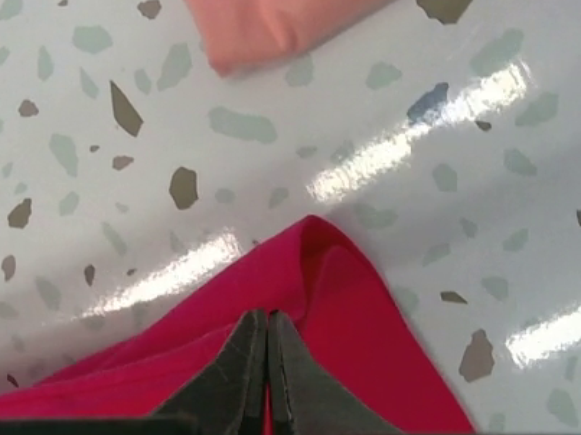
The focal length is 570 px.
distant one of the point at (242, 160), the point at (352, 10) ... the point at (242, 160)
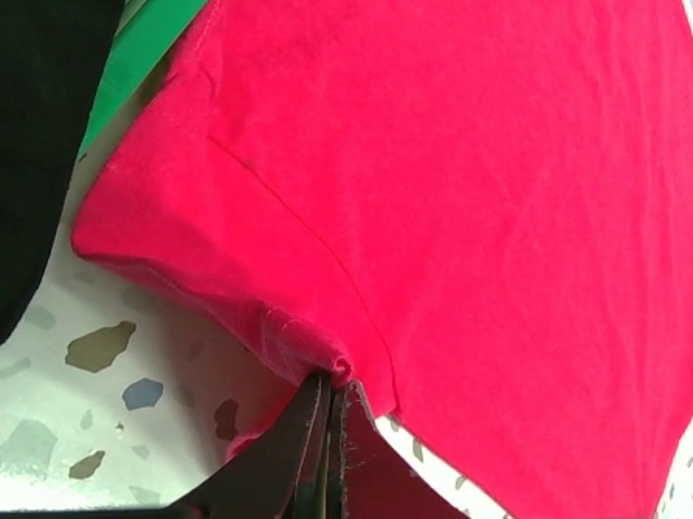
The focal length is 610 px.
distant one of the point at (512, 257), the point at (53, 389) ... the point at (512, 257)
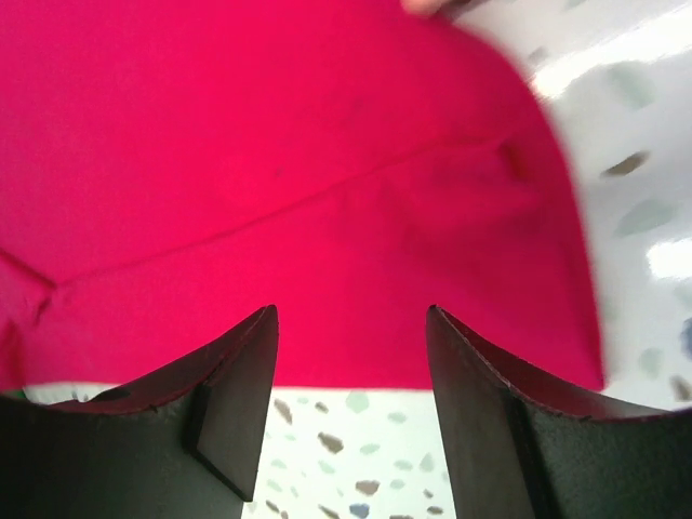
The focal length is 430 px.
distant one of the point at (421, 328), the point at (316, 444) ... the point at (316, 444)
